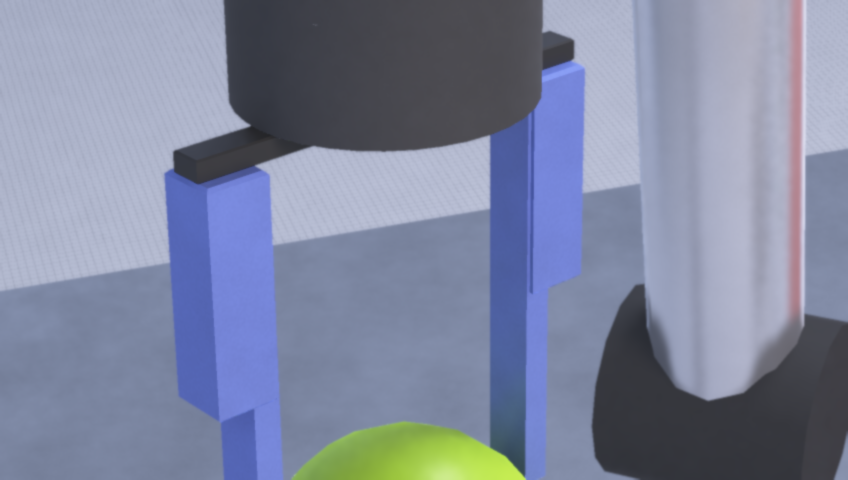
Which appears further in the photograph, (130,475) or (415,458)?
(130,475)

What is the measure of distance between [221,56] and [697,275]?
7.915 ft

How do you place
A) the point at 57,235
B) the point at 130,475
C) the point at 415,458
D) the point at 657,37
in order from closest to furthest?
the point at 415,458
the point at 657,37
the point at 130,475
the point at 57,235

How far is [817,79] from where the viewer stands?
3.06 metres

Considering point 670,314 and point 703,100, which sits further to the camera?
point 670,314

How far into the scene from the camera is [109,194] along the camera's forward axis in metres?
2.84

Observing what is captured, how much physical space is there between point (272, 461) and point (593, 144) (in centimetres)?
238.3

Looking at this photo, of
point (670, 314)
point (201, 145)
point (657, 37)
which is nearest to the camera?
point (201, 145)

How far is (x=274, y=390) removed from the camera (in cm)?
54.4

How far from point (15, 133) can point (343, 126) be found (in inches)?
100.21

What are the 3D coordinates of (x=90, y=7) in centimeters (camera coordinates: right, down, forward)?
(-49.4, -34.4, 336.3)

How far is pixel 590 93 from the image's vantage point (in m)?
3.05

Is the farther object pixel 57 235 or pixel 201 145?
pixel 57 235

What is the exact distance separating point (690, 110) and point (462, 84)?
0.937 feet

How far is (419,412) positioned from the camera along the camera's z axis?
1.24m

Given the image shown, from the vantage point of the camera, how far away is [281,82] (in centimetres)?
51.5

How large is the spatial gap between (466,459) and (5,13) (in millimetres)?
2867

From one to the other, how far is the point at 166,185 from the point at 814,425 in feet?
1.32

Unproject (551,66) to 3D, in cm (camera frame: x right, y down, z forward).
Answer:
(3.2, -4.4, 57.8)

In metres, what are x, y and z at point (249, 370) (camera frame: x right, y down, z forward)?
(-0.041, 0.031, 0.536)

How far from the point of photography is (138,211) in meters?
2.80

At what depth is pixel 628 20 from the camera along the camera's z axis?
128.11 inches

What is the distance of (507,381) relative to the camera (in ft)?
2.01
